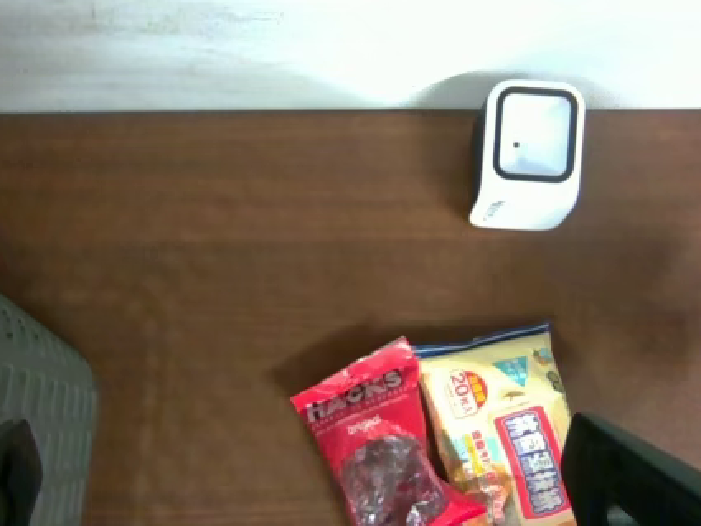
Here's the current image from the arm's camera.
(1) how far to the red label seen at (525, 429) from the fingertips
No need to be exact.
Solution: Around 16in to the red label seen at (525, 429).
